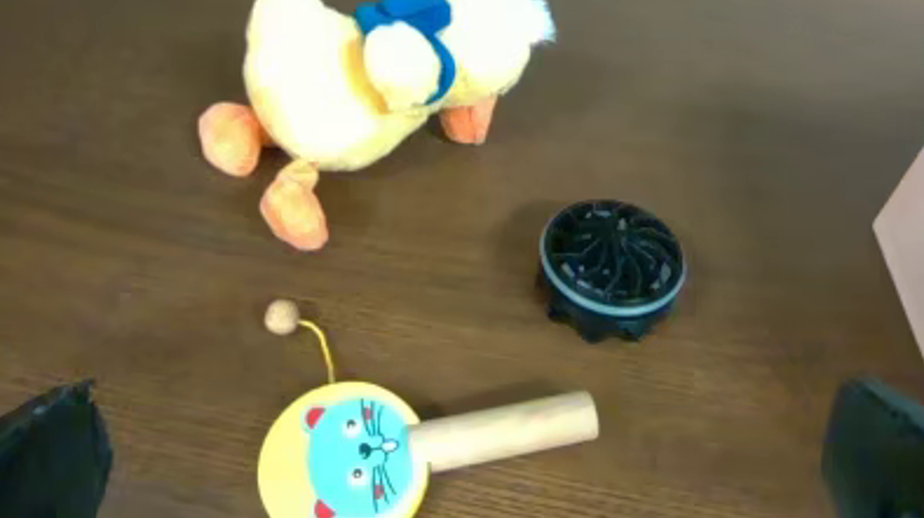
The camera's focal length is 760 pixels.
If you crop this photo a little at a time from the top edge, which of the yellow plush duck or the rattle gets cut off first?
the yellow plush duck

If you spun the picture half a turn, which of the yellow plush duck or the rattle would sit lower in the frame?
the yellow plush duck

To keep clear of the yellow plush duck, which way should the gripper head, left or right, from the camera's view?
right

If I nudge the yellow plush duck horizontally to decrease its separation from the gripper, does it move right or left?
right

